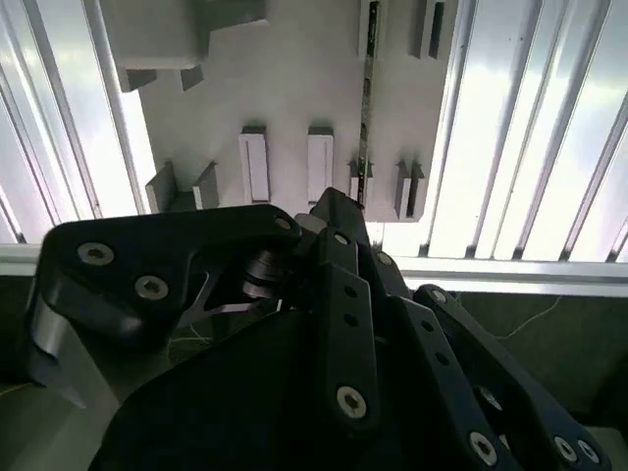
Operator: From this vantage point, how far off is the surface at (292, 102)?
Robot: 26.4 centimeters
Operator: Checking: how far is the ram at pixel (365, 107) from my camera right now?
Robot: 26.4 centimeters
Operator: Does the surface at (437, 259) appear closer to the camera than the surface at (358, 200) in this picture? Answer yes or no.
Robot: no
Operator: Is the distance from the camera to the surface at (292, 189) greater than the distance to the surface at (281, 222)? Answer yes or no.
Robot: yes
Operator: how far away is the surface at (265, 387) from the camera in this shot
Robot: 7.0 centimeters
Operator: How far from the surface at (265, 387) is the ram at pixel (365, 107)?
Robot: 22.9 centimeters
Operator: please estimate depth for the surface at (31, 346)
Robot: 8.0 centimeters
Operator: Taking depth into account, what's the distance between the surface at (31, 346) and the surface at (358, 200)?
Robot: 22.4 centimeters
